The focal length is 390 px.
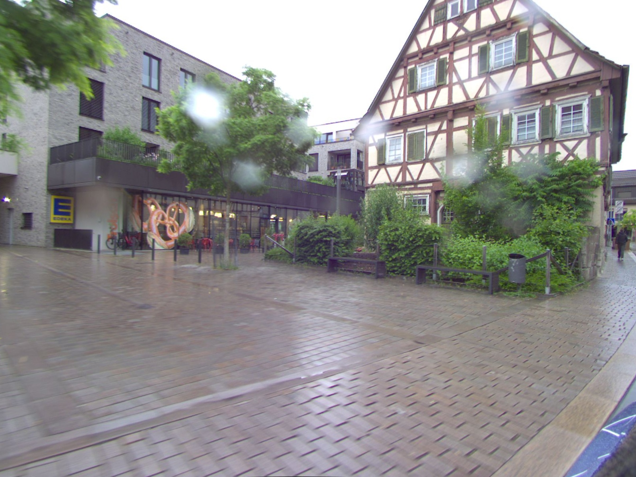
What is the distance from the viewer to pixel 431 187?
1820 cm

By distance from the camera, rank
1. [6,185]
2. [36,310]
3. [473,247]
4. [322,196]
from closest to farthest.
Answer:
[36,310] < [473,247] < [6,185] < [322,196]

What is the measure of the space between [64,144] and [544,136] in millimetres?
23394

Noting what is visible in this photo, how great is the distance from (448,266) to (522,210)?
457 cm

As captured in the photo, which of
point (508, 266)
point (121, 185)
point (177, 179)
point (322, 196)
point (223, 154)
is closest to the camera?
point (508, 266)

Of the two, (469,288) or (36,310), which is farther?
(469,288)

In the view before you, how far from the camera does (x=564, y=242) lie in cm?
1095

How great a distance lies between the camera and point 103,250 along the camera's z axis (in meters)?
20.1

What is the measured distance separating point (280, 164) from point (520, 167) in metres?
8.49

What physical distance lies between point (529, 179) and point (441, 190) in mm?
4270

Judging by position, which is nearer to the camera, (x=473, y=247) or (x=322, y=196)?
(x=473, y=247)

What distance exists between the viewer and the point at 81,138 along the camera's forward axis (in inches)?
941

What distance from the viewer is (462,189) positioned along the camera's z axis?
13.4 metres

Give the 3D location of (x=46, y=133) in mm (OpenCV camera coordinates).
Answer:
(-15925, -5922, 22276)

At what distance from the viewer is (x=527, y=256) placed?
30.9 feet

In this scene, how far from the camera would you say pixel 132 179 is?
20960mm

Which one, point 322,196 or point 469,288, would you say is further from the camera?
point 322,196

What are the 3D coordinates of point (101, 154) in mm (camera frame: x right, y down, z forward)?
(-11466, -4257, 20246)

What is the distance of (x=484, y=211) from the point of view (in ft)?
42.3

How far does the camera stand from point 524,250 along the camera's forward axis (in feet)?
34.5

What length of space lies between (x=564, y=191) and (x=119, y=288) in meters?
14.0

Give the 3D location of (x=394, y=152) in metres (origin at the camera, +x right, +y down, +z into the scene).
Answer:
(3.80, -4.12, 19.77)

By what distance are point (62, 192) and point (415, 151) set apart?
2038 centimetres
